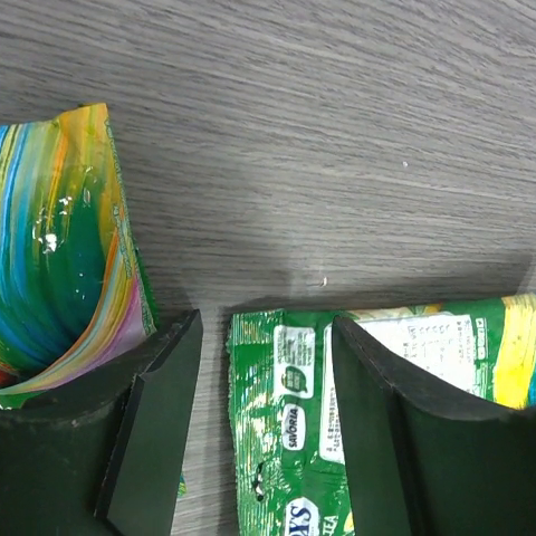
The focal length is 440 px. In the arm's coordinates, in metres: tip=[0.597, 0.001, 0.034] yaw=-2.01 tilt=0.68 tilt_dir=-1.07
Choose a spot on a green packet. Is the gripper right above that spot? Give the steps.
Green packet: at (286, 413)
Going straight down, the gripper lands at: (261, 318)
Offset right in the picture: about 0.005 m
Offset up in the picture: about -0.034 m
Picture right, in the arm's axes = (cos(yaw), sin(yaw)) = (cos(-2.01), sin(-2.01)) = (-0.425, -0.905)
Picture up, in the arm's axes = (-sin(yaw), cos(yaw)) = (0.905, -0.425)
Move = offset right * picture right + offset up * picture up = 0.005 * (-0.425, -0.905) + (-0.034) * (0.905, -0.425) = (-0.033, 0.010) m
Target = tip + move = (0.597, 0.001) + (-0.033, 0.010) = (0.564, 0.011) m
Distance to move = sqrt((-0.033)^2 + 0.010^2) = 0.034 m
Lined up (within 0.02 m)? 0.034 >= 0.02, so no
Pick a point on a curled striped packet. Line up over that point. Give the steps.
Curled striped packet: at (12, 258)
Going straight down, the gripper lands at: (261, 318)
Offset right in the picture: about -0.069 m
Offset up in the picture: about 0.036 m
Picture right, in the arm's axes = (cos(yaw), sin(yaw)) = (cos(-2.01), sin(-2.01)) = (-0.425, -0.905)
Picture up, in the arm's axes = (-sin(yaw), cos(yaw)) = (0.905, -0.425)
Move = offset right * picture right + offset up * picture up = -0.069 * (-0.425, -0.905) + 0.036 * (0.905, -0.425) = (0.062, 0.047) m
Target = tip + move = (0.597, 0.001) + (0.062, 0.047) = (0.659, 0.048) m
Distance to move = sqrt(0.062^2 + 0.047^2) = 0.078 m
Lined up to begin with (within 0.02 m)? 0.078 >= 0.02, so no
